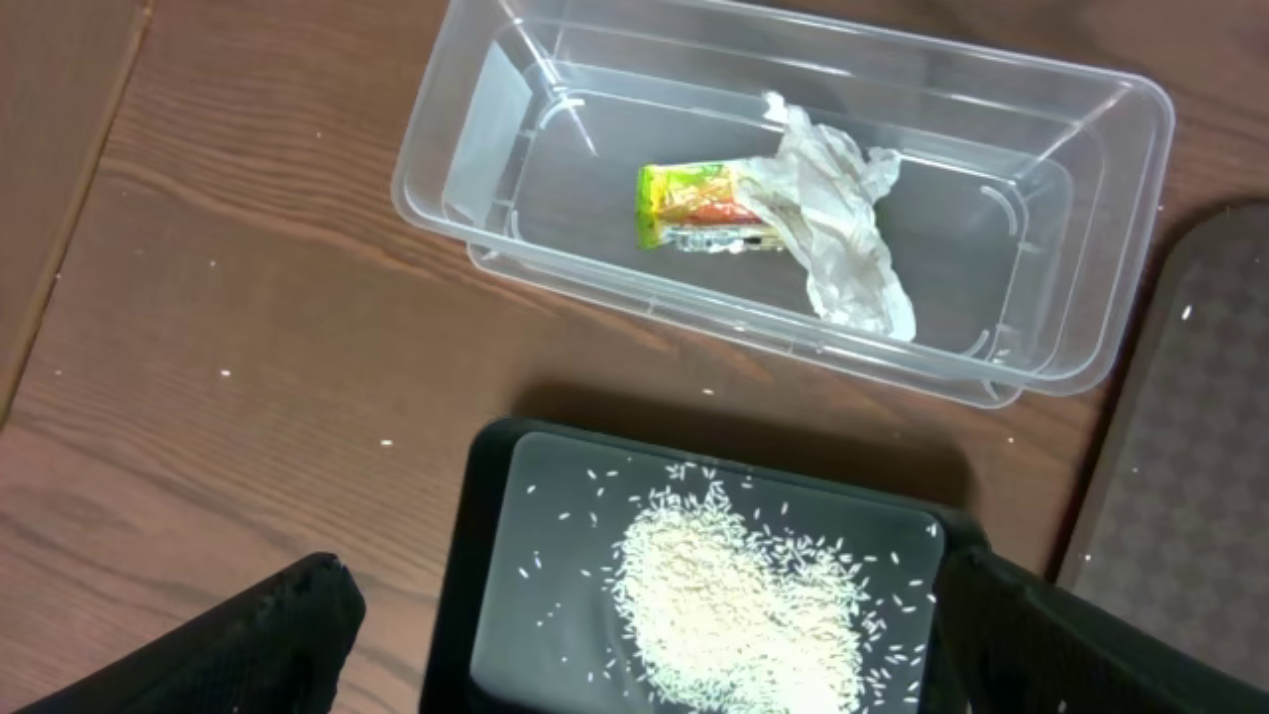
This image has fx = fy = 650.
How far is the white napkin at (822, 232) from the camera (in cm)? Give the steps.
Physical size ≈ 10.1 cm
Edges: (813, 125), (831, 322)
Size in pixels = √((831 - 813)² + (322 - 125)²) = 198 px
Depth = focal length × physical size / size in pixels = 650 × 10.1 / 198 = 33.2 cm
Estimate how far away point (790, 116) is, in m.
0.320
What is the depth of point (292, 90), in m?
0.448
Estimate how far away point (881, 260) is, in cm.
32.2
